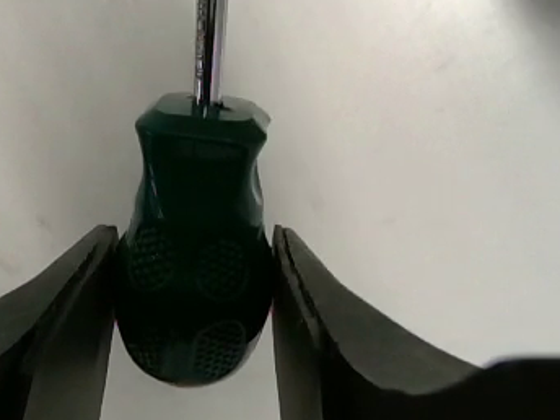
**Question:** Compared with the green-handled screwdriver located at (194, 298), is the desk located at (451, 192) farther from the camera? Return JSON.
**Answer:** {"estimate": true}

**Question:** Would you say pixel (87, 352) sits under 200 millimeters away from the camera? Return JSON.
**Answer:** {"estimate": true}

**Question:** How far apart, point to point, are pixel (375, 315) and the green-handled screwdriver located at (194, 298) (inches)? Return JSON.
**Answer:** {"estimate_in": 1.6}

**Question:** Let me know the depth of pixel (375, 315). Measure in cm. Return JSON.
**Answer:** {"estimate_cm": 9.7}

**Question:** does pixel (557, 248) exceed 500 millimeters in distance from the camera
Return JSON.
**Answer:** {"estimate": false}

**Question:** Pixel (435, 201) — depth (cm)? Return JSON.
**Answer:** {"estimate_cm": 27.3}

